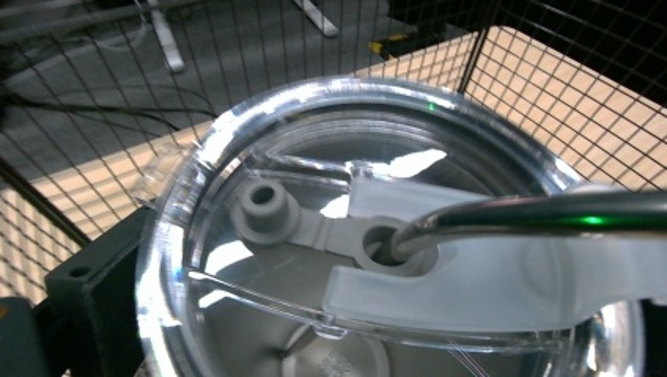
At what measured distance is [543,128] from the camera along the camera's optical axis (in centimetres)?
34.8

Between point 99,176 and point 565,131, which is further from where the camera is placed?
point 565,131

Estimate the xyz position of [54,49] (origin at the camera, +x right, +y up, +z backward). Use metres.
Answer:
(-1.273, 0.636, -1.544)

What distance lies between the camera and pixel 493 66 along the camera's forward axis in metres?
0.42

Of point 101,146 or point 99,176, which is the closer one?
point 99,176

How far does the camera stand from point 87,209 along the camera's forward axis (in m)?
0.27

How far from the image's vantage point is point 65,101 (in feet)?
4.33

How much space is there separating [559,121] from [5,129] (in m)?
1.65

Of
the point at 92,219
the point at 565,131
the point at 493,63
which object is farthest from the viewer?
the point at 493,63

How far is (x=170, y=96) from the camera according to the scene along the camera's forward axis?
1371mm

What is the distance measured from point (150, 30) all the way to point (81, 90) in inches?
19.59

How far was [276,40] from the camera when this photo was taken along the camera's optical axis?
163.9 centimetres

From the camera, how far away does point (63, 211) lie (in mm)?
270

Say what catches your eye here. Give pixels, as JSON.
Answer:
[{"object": "clear lid", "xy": [197, 165]}, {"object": "metal straw", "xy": [543, 215]}]

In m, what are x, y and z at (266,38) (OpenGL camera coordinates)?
(-0.324, 0.728, -1.645)

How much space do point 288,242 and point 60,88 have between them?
5.685ft

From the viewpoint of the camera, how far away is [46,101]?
1.32 meters

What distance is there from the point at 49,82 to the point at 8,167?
1649 mm
